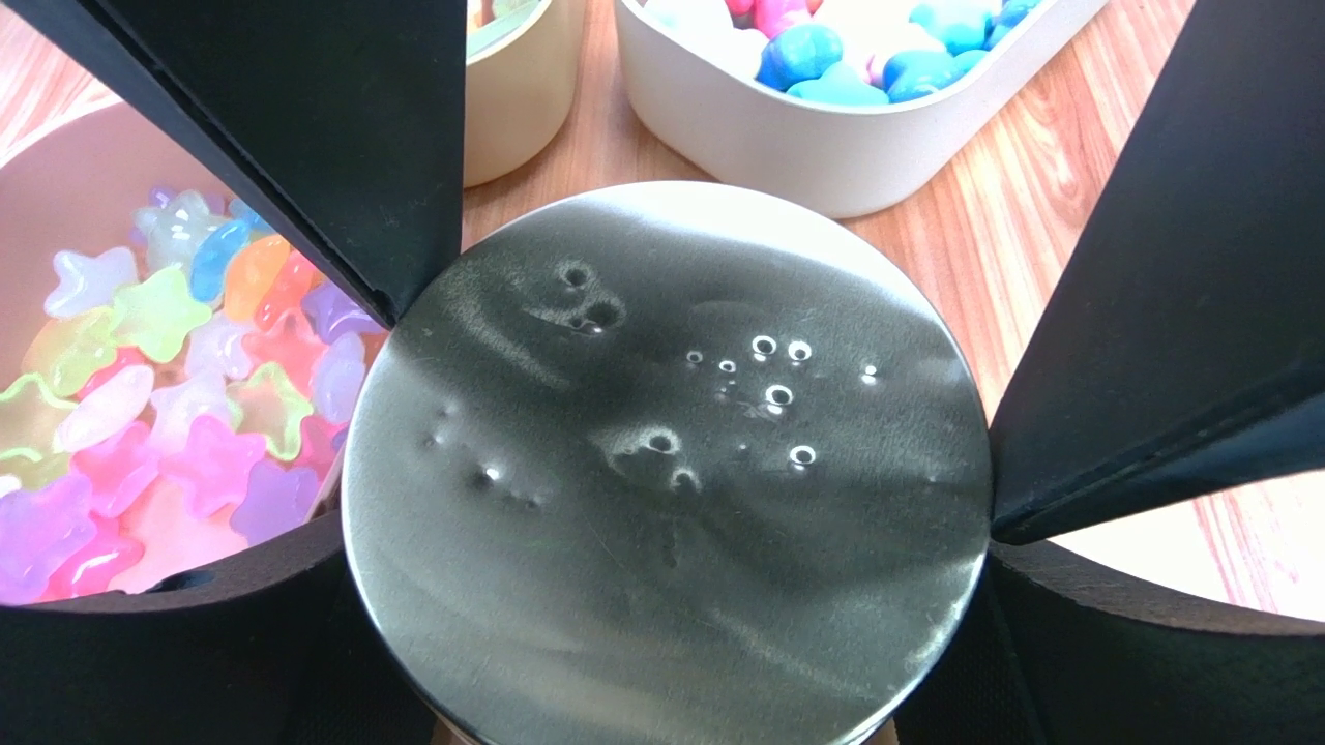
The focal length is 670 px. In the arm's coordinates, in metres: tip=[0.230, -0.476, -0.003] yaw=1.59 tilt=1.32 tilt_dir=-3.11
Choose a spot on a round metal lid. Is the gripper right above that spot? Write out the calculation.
Round metal lid: pixel (670, 512)
Going straight down, the gripper lands at: (668, 464)
Offset right in the image ~ 0.002 m
Offset up in the image ~ -0.028 m
Image right, in the arm's axes = (cos(yaw), sin(yaw)) = (cos(1.59), sin(1.59)) = (-0.019, 1.000)
Image up, in the arm's axes = (-sin(yaw), cos(yaw)) = (-1.000, -0.019)
Move = offset right * image right + offset up * image up = 0.002 * (-0.019, 1.000) + (-0.028) * (-1.000, -0.019) = (0.028, 0.003) m
Goal = tip + move = (0.230, -0.476) + (0.028, 0.003) = (0.258, -0.473) m
Length of the move = sqrt(0.028**2 + 0.003**2) = 0.028 m
Lined up (within 0.02 m)? 0.028 >= 0.02, so no
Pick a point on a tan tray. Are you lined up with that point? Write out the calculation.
Tan tray: pixel (78, 186)
Going straight down, the gripper lands at: (668, 464)
Offset right in the image ~ -0.149 m
Offset up in the image ~ 0.067 m
Image right, in the arm's axes = (cos(yaw), sin(yaw)) = (cos(1.59), sin(1.59)) = (-0.019, 1.000)
Image up, in the arm's axes = (-sin(yaw), cos(yaw)) = (-1.000, -0.019)
Move = offset right * image right + offset up * image up = -0.149 * (-0.019, 1.000) + 0.067 * (-1.000, -0.019) = (-0.064, -0.150) m
Goal = tip + move = (0.230, -0.476) + (-0.064, -0.150) = (0.166, -0.626) m
Length of the move = sqrt((-0.064)**2 + (-0.150)**2) = 0.163 m
Lined up (within 0.02 m)? 0.163 >= 0.02, so no
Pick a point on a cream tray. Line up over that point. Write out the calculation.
Cream tray: pixel (808, 148)
Going straight down, the gripper lands at: (668, 464)
Offset right in the image ~ 0.032 m
Offset up in the image ~ 0.067 m
Image right, in the arm's axes = (cos(yaw), sin(yaw)) = (cos(1.59), sin(1.59)) = (-0.019, 1.000)
Image up, in the arm's axes = (-sin(yaw), cos(yaw)) = (-1.000, -0.019)
Move = offset right * image right + offset up * image up = 0.032 * (-0.019, 1.000) + 0.067 * (-1.000, -0.019) = (-0.068, 0.031) m
Goal = tip + move = (0.230, -0.476) + (-0.068, 0.031) = (0.162, -0.445) m
Length of the move = sqrt((-0.068)**2 + 0.031**2) = 0.075 m
Lined up before the move (within 0.02 m)? 0.075 >= 0.02, so no
